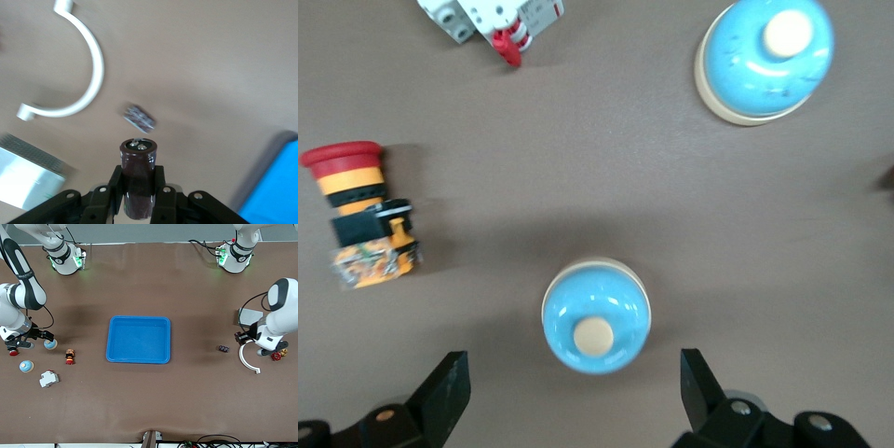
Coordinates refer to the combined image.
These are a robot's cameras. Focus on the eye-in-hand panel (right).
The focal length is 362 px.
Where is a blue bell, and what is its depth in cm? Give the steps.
Position in the image: (596, 318)
Opposite edges: (596, 259), (596, 374)
Span in the image = 374 - 259 = 115 px
Real span ~ 6.2 cm
Depth = focal length * real span / span in the image = 362 * 6.2 / 115 = 19.5 cm
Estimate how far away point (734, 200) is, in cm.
20.9
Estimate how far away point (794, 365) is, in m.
0.217
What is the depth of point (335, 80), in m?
0.211
